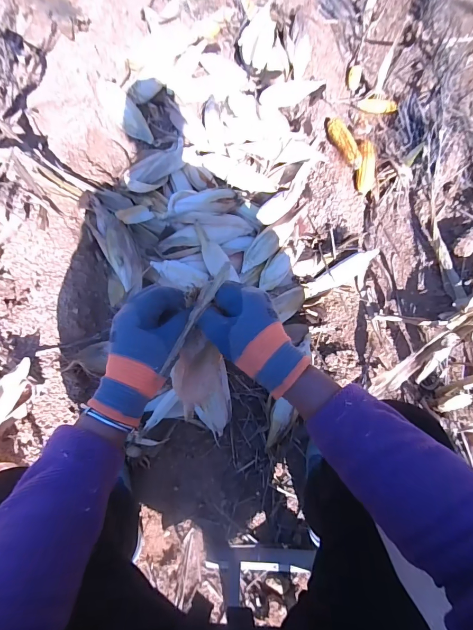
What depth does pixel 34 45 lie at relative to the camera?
116.7 centimetres

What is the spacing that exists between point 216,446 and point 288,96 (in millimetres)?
1034

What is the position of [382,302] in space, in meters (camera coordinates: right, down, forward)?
(0.363, -0.032, 0.828)

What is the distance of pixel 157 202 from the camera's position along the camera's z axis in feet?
2.777

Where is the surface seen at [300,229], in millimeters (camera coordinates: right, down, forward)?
(165, -219, 856)

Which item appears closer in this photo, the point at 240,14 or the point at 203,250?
the point at 203,250

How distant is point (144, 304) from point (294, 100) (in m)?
1.009

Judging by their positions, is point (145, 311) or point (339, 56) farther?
point (339, 56)

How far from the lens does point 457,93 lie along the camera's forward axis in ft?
3.277

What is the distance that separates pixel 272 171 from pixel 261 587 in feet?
3.210

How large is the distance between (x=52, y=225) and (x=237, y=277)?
477 mm

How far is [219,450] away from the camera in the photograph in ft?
2.427

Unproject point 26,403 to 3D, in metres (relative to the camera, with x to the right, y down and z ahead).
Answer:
(-0.430, 0.181, 0.683)

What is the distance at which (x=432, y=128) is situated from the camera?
91.1cm

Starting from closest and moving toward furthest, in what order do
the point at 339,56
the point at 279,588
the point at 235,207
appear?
the point at 279,588 < the point at 235,207 < the point at 339,56

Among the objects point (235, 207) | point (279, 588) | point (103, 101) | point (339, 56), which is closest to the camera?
point (279, 588)

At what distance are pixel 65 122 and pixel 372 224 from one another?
89.9cm

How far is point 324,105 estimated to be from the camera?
1011mm

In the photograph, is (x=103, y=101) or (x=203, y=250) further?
(x=103, y=101)

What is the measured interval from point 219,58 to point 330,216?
697mm

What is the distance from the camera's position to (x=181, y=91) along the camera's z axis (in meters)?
1.059

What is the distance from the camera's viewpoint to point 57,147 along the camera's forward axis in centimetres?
91.6

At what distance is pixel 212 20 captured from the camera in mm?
1119
